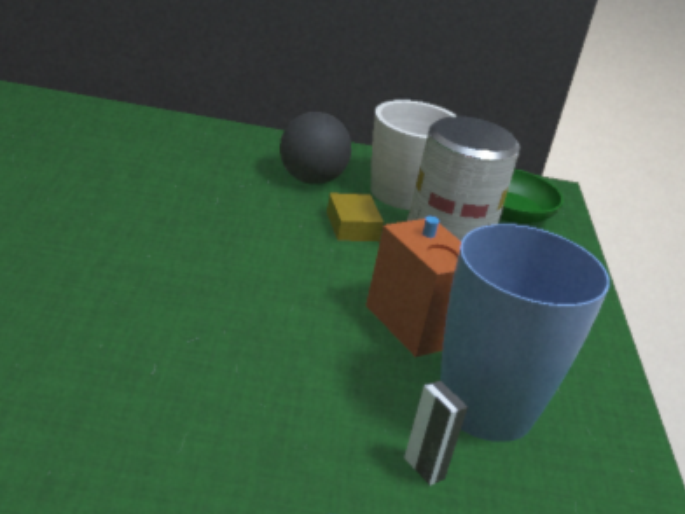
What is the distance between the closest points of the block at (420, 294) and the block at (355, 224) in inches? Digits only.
3.2
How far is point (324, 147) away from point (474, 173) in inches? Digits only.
6.2
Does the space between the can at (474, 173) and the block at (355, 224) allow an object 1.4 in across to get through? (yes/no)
No.
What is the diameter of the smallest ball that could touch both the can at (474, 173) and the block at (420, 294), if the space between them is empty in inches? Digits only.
2.0
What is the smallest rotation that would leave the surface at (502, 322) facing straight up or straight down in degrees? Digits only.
87
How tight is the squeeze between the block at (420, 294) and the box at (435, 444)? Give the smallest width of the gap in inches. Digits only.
3.9
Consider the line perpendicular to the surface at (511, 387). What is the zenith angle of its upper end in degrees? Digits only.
82
